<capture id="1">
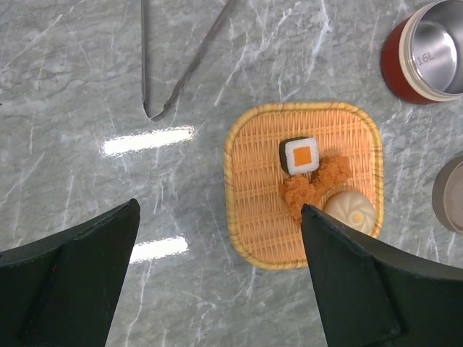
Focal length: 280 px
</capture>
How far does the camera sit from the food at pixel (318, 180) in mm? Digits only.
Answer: 339
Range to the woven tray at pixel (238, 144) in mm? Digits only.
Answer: 331
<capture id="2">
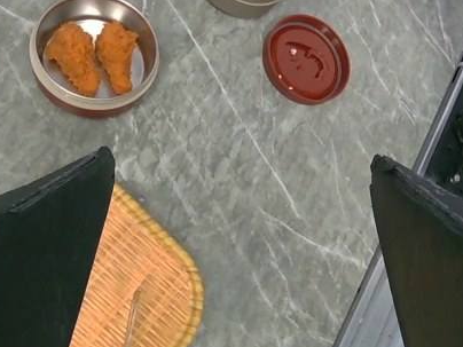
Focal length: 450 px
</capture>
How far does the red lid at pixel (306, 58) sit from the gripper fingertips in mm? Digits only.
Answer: 433
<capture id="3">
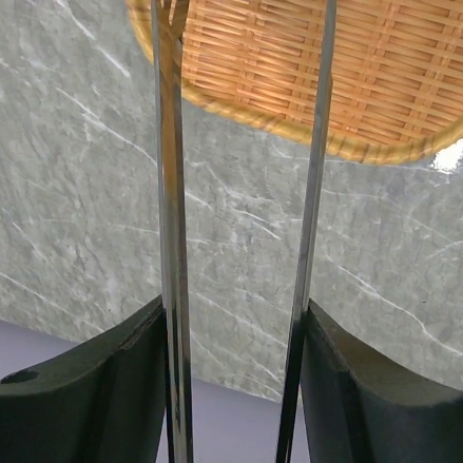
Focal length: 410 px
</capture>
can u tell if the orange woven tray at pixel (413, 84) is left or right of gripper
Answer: right
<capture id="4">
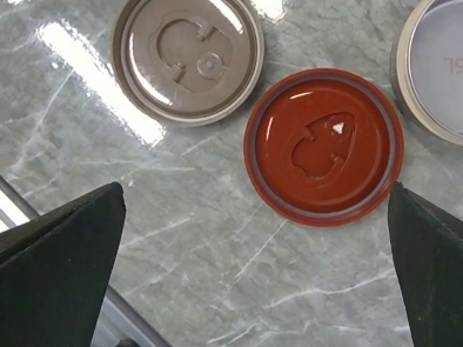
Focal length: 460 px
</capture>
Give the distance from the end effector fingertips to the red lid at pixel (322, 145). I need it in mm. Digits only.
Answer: 209
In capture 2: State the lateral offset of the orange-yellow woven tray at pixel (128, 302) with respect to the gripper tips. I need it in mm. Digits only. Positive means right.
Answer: -110
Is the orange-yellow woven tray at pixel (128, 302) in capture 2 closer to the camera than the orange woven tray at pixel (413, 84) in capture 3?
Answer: no
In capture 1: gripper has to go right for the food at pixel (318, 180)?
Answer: yes
